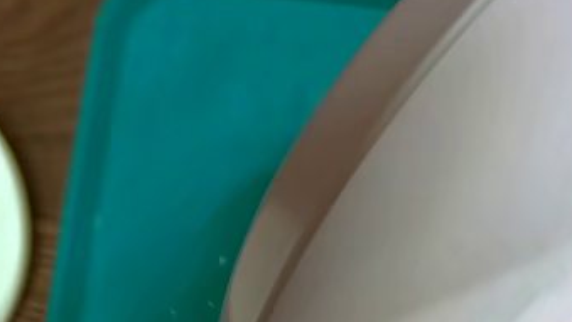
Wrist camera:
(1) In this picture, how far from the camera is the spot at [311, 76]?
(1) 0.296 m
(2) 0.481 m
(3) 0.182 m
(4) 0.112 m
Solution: (1) 0.296 m
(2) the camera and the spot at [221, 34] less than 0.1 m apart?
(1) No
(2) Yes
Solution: (1) No
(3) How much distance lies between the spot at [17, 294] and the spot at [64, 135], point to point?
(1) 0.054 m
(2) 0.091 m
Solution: (2) 0.091 m
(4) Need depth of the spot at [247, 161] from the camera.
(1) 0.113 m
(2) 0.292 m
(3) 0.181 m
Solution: (2) 0.292 m
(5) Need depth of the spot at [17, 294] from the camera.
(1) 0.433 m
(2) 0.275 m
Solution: (2) 0.275 m
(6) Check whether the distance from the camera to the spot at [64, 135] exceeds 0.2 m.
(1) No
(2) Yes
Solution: (2) Yes
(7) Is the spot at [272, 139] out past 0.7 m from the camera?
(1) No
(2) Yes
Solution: (1) No
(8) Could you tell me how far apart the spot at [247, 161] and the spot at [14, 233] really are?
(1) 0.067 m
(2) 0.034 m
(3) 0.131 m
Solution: (3) 0.131 m
